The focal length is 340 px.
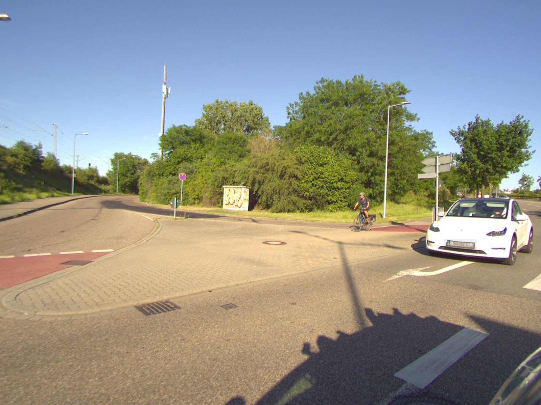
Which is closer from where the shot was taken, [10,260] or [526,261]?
[10,260]

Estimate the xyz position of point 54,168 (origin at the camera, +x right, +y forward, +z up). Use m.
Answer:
(-37.57, 57.33, 5.69)

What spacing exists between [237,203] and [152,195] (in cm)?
1078

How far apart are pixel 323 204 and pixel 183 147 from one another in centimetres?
2018

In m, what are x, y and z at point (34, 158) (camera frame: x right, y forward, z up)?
(-35.31, 49.38, 6.38)

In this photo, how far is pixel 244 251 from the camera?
894 cm

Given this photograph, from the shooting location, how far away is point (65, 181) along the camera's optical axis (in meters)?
60.1

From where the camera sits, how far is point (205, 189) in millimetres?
33476

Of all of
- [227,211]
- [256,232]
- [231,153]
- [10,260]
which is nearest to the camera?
[10,260]

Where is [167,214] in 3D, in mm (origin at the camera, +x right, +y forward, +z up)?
(-6582, 21404, -713)

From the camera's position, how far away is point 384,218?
1006 inches

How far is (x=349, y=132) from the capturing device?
35.2m

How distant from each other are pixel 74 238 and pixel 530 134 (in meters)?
31.3

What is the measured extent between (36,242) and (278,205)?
2002cm

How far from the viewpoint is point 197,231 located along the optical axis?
1313 centimetres

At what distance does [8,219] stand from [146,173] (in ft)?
86.6

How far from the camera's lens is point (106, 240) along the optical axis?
9830 millimetres

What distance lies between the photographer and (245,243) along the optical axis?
10.3m

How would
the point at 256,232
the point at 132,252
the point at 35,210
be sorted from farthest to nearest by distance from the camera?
the point at 35,210 > the point at 256,232 > the point at 132,252

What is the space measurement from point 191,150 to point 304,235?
1146 inches

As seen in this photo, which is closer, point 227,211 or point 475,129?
point 227,211

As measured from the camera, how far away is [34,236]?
9859 mm

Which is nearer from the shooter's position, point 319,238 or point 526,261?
point 526,261
